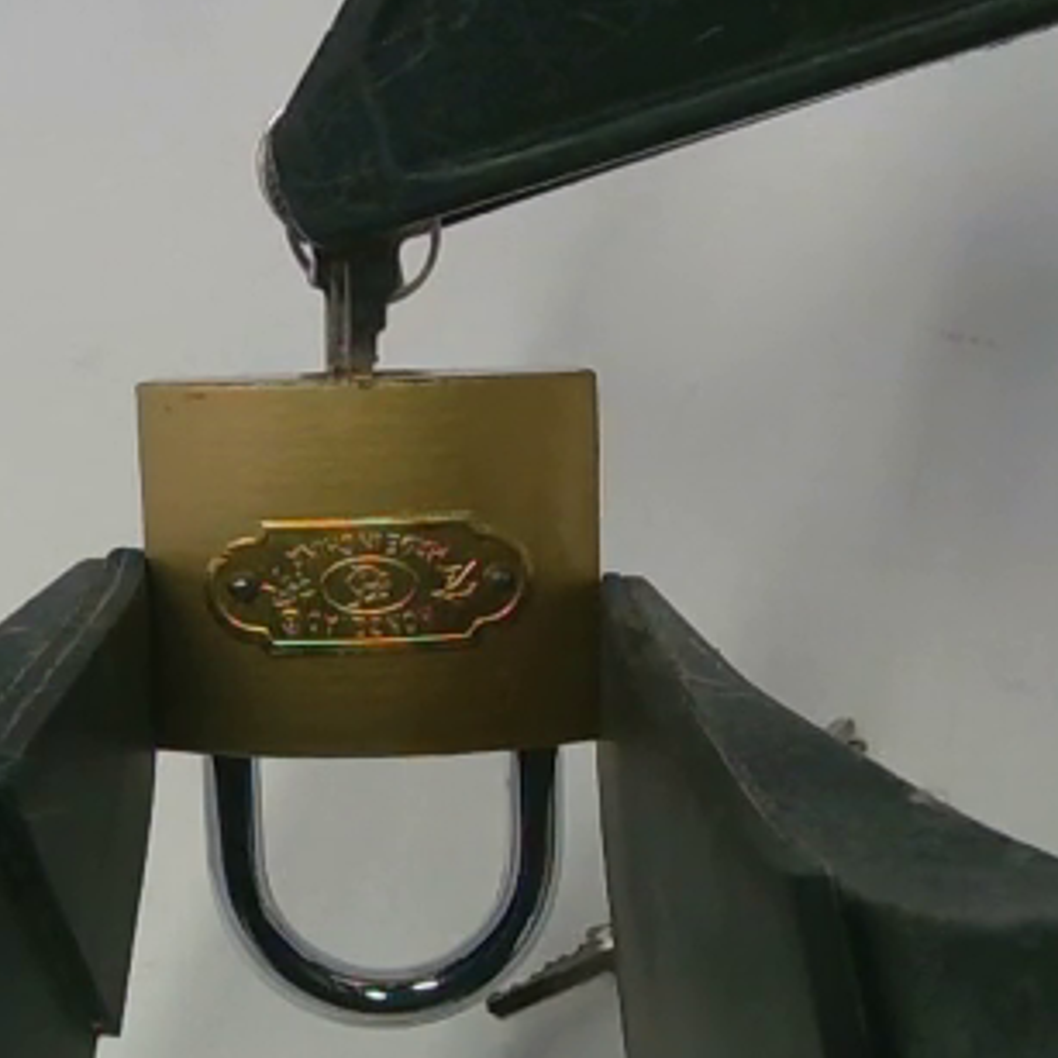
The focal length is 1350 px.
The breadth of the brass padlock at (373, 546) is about 0.046 m.
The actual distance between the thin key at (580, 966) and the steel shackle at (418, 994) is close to 0.091 m.
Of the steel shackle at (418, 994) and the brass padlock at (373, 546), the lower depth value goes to the brass padlock.
